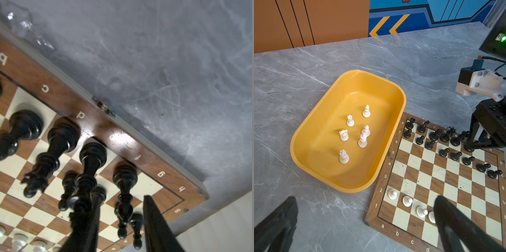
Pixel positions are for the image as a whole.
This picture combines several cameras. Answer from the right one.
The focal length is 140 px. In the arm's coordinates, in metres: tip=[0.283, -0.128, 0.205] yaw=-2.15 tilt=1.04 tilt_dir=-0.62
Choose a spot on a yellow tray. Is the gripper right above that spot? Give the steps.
Yellow tray: pixel (292, 150)
Spot straight below the gripper: (358, 214)
Gap right in the image ≈ -0.114 m
Gap up in the image ≈ 0.087 m
Image right, in the arm's axes = (cos(yaw), sin(yaw)) = (cos(-2.15), sin(-2.15)) = (-0.547, -0.837)
Image up, in the arm's axes = (-sin(yaw), cos(yaw)) = (0.837, -0.547)
Move = gap right × image right + gap up × image up = -0.114 × (-0.547, -0.837) + 0.087 × (0.837, -0.547) = (0.135, 0.048) m
Goal = tip + move = (0.283, -0.128) + (0.135, 0.048) = (0.418, -0.080) m
Distance to move = √(0.135² + 0.048²) = 0.143 m
Lined up (within 0.02 m)? 0.143 ≥ 0.02, so no
